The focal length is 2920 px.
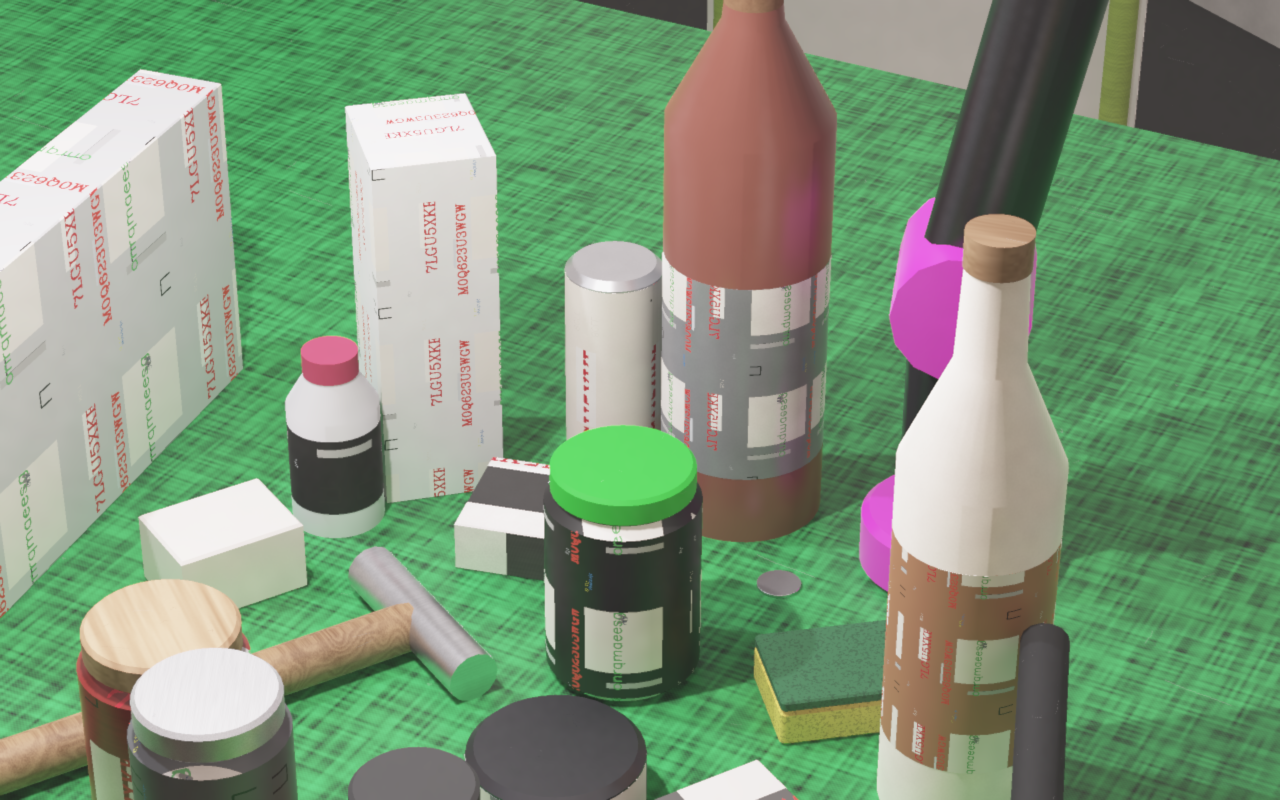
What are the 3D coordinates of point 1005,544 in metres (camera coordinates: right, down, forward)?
(0.159, 0.063, 1.272)

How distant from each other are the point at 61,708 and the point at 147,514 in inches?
4.84

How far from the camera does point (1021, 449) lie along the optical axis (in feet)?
4.135

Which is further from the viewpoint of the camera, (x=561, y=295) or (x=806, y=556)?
(x=561, y=295)

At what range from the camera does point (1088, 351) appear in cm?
174.2

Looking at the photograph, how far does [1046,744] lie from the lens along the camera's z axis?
1239 mm

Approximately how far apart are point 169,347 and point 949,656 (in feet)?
1.745

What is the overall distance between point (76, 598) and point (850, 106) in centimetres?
73.8

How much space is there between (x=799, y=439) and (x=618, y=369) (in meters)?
0.104

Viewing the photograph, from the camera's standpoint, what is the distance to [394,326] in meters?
1.542

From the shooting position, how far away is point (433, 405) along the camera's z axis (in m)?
1.573

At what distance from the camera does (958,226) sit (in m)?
1.421

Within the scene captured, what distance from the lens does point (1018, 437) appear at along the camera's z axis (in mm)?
1259

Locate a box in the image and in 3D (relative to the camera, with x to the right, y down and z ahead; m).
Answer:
[427,289], at (-0.112, -0.058, 1.535)

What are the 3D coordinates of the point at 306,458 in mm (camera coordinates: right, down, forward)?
(-177, 31, 1547)

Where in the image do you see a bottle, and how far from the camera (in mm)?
[971,540], 1271 mm

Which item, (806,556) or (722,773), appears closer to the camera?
(722,773)

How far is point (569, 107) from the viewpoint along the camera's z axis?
6.641 feet

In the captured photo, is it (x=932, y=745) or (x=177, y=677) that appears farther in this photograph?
(x=932, y=745)
